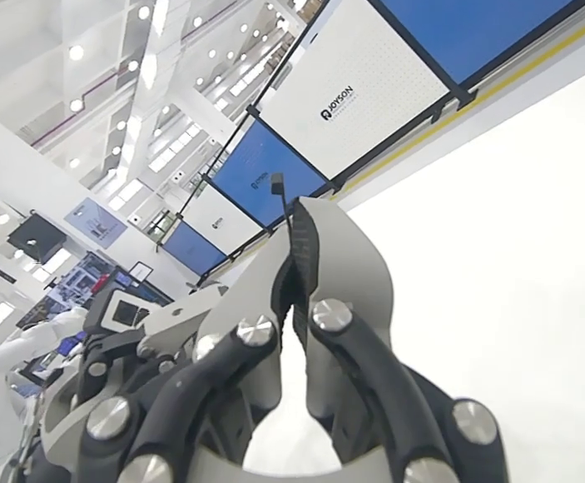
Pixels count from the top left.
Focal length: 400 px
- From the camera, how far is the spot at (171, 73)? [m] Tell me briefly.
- I'd estimate 6.96 m.
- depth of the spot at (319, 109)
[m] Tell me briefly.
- It's about 2.87 m away.
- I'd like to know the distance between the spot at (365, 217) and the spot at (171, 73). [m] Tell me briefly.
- 7.45 m or so.
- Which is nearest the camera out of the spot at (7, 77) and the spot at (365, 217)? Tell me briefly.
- Should be the spot at (365, 217).
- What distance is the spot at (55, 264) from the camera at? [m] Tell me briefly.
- Roughly 5.69 m from the viewpoint.
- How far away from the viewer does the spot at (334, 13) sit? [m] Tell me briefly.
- Its depth is about 2.29 m.
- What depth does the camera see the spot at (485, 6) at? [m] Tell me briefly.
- It's 1.88 m away.
